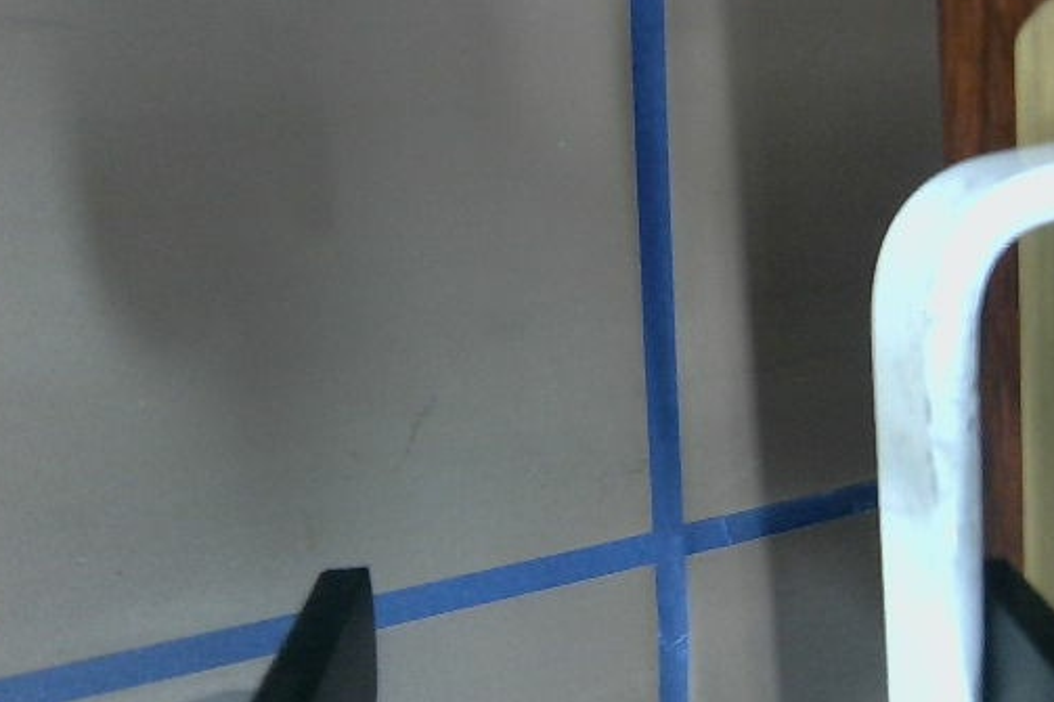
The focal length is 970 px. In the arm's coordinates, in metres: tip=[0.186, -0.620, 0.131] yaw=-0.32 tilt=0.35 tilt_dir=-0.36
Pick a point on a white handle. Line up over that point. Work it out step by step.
White handle: at (962, 218)
Spot straight below the gripper: (466, 378)
Gap right in the image ≈ 0.041 m
Gap up in the image ≈ 0.062 m
Image right, in the arm's axes = (cos(yaw), sin(yaw)) = (cos(-0.32), sin(-0.32)) = (0.949, -0.315)
Image up, in the arm's axes = (-sin(yaw), cos(yaw)) = (0.315, 0.949)
Move = gap right × image right + gap up × image up = 0.041 × (0.949, -0.315) + 0.062 × (0.315, 0.949) = (0.058, 0.046) m
New position = tip + move = (0.186, -0.620) + (0.058, 0.046) = (0.244, -0.574) m
Distance to move = √(0.058² + 0.046²) = 0.074 m
Lined up already (within 0.02 m)? 0.074 ≥ 0.02, so no
